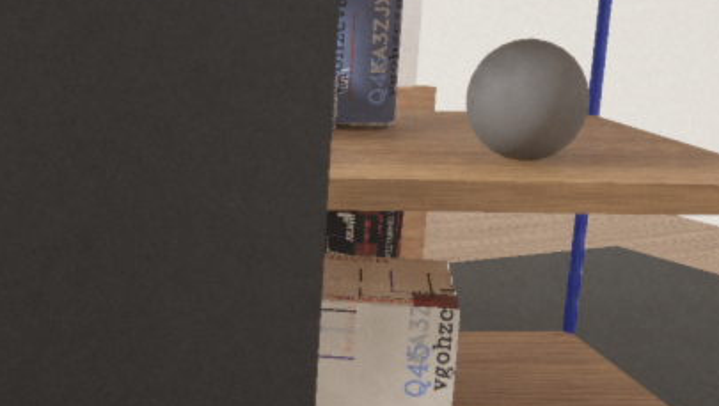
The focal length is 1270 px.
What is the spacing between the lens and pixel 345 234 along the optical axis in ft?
2.790

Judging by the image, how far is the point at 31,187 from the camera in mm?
387

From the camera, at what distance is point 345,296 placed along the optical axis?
2.343 ft

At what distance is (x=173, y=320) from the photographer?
42.3 cm

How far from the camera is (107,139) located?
398mm

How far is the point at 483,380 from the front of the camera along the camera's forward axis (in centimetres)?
87.5
